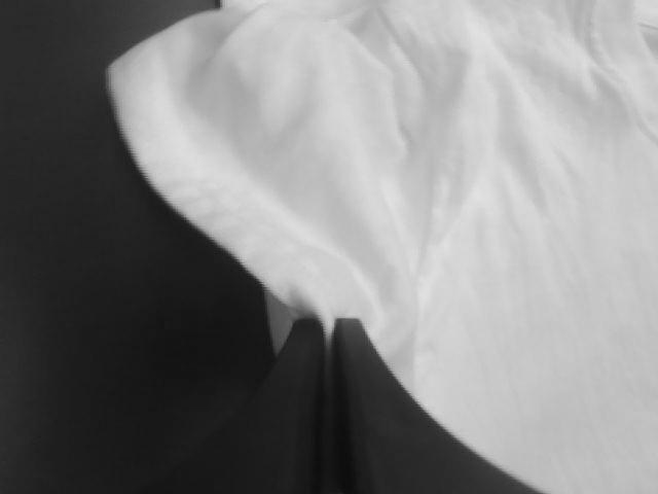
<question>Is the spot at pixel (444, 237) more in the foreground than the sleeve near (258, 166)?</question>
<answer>no</answer>
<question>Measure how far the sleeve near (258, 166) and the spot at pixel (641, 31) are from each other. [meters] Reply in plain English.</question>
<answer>roughly 0.211 meters</answer>
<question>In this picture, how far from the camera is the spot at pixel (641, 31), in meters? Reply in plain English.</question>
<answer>Close to 0.257 meters.</answer>
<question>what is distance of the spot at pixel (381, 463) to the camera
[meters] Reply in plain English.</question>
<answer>0.064 meters from the camera.</answer>
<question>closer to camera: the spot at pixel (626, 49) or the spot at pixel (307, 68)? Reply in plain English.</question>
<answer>The closer one is the spot at pixel (307, 68).</answer>
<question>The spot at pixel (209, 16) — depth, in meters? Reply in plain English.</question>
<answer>Roughly 0.193 meters.</answer>
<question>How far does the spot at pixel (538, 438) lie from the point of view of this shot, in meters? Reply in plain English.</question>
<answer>Close to 0.222 meters.</answer>
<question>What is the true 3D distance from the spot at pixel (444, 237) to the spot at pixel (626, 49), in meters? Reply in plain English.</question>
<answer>0.139 meters</answer>
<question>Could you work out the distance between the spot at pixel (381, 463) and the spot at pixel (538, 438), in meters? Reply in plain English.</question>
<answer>About 0.191 meters apart.</answer>
